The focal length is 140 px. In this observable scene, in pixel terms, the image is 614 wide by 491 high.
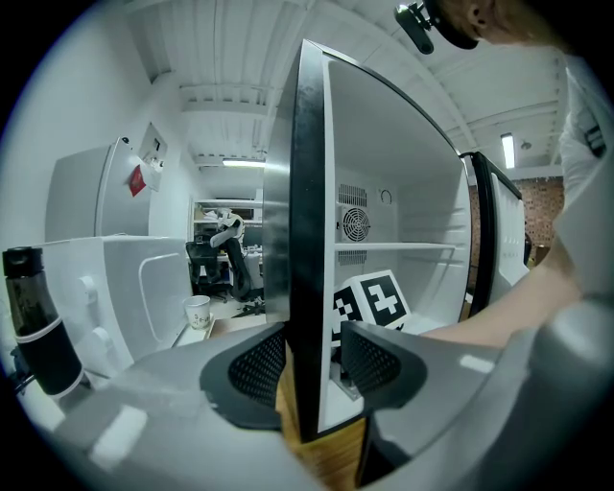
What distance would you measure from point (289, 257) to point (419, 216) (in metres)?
0.41

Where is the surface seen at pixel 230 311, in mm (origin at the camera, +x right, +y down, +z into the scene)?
(-1334, 1010, 2061)

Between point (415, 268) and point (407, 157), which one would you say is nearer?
point (407, 157)

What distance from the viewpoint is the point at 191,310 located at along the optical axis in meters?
0.29

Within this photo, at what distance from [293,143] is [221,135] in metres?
3.18

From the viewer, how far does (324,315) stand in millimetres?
86

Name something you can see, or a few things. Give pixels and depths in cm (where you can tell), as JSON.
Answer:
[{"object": "black bottle", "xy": [34, 315]}, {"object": "paper cup", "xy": [197, 312], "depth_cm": 29.6}]

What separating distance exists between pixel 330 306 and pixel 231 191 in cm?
404.1

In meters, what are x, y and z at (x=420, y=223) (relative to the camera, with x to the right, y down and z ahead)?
(0.294, -0.069, 0.340)

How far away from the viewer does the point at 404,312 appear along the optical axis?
13.9cm

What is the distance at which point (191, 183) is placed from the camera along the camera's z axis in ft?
7.66

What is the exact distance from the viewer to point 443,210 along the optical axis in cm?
27.7

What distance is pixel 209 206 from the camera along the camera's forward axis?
2.79m

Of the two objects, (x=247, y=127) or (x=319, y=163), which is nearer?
(x=319, y=163)

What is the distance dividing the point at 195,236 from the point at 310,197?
2711mm

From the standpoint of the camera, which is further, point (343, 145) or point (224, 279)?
point (224, 279)

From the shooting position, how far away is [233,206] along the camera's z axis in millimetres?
2948

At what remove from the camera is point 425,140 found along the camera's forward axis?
18.3cm
